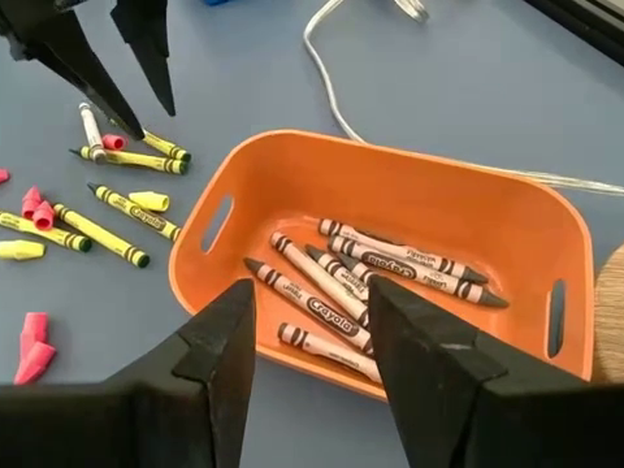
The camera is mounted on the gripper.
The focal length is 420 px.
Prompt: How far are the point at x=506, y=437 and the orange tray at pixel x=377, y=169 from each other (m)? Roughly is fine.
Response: 0.17 m

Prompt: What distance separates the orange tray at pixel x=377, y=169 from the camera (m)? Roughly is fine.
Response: 0.21 m

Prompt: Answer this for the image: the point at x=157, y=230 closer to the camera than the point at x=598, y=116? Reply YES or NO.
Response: YES

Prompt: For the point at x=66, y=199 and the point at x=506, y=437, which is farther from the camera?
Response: The point at x=66, y=199

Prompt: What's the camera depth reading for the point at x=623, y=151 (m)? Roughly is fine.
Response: 0.27 m

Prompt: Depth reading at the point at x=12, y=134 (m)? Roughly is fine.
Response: 0.31 m

